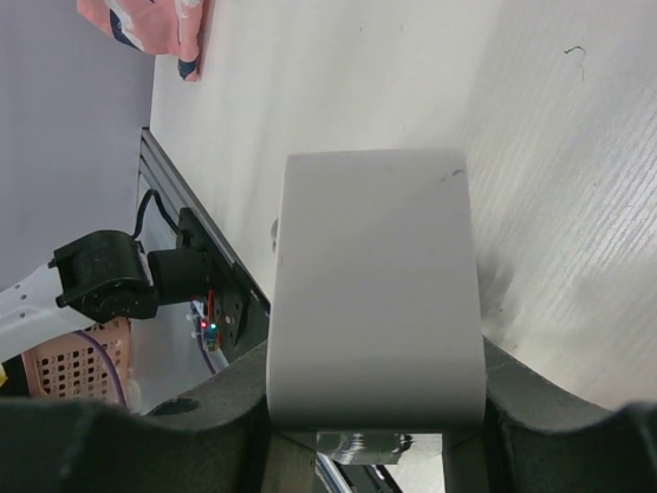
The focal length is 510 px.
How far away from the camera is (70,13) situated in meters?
0.690

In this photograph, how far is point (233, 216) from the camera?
0.563 meters

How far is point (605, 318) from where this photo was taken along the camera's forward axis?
0.731 ft

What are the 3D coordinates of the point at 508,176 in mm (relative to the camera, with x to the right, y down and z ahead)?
(96, -37, 261)

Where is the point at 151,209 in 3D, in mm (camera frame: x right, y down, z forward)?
(-263, -55, 803)

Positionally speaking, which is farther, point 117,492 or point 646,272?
point 646,272

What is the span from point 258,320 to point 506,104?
0.346 meters

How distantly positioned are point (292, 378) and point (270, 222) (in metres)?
0.426

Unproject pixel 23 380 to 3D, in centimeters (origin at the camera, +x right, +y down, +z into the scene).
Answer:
(-50.7, 22.4, 90.9)

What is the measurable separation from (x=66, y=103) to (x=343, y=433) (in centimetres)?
79.3

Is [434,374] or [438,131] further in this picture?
[438,131]

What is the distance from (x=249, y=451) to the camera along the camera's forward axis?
6.6 centimetres

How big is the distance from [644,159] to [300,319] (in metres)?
0.194

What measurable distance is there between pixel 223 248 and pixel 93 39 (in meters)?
0.368

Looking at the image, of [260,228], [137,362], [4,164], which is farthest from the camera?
[137,362]

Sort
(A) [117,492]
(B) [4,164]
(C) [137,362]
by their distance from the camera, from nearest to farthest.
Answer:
(A) [117,492] → (B) [4,164] → (C) [137,362]

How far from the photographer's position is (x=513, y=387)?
0.264 ft

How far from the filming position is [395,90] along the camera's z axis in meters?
0.330

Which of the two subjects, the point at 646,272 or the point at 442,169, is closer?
the point at 442,169

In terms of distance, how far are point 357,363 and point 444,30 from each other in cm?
27.0

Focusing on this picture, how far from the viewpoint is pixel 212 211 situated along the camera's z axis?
60.8 cm

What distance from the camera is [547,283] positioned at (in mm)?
248

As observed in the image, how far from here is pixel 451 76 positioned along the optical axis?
11.37 inches
